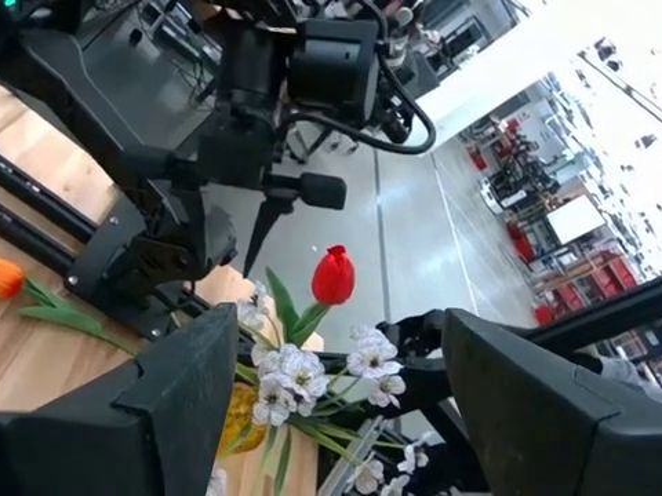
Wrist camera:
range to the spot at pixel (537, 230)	5302 mm
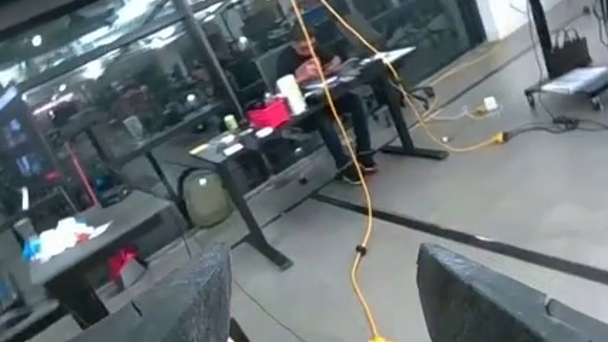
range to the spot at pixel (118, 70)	3496 mm
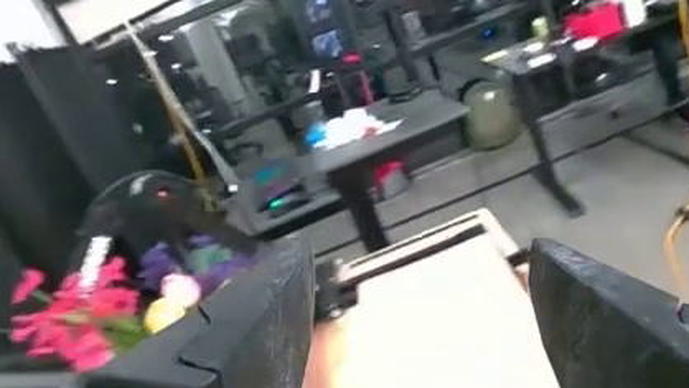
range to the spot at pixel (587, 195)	2620 mm
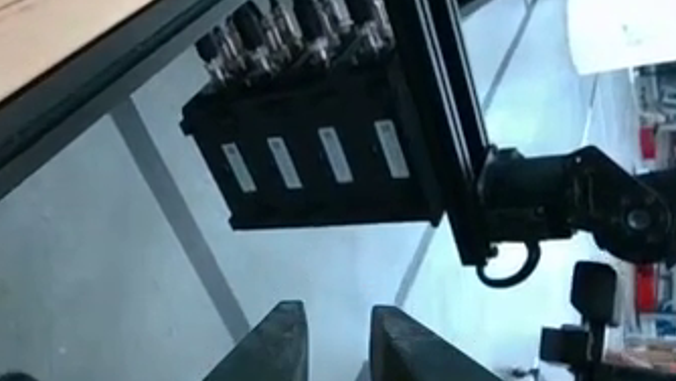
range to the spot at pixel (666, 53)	5284 mm
